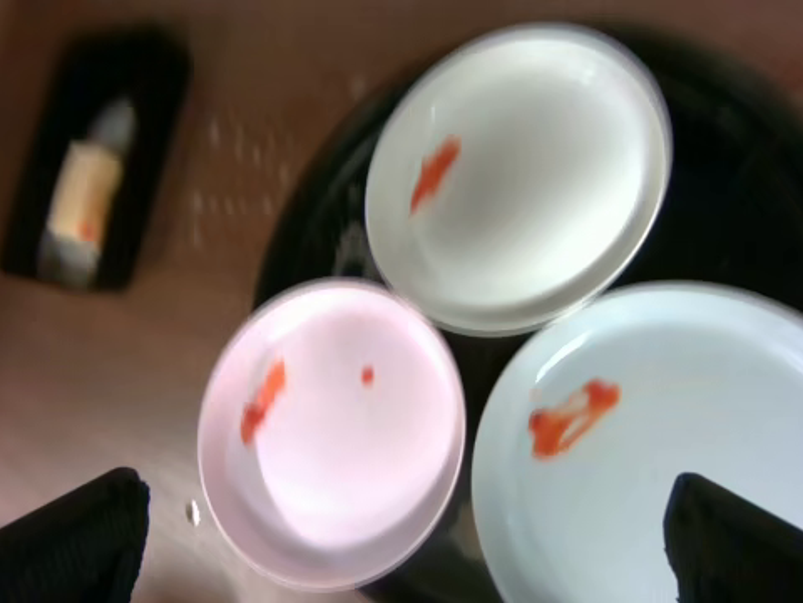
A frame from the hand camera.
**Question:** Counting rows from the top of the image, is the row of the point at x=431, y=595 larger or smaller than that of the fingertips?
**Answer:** larger

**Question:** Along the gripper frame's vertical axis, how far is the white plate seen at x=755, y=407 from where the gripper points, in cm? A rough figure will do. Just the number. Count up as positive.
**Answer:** -8

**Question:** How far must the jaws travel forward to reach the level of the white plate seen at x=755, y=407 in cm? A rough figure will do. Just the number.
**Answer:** 13

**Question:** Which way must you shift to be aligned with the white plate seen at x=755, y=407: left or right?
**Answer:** right

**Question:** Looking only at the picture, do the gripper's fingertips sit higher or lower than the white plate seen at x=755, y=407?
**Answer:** lower

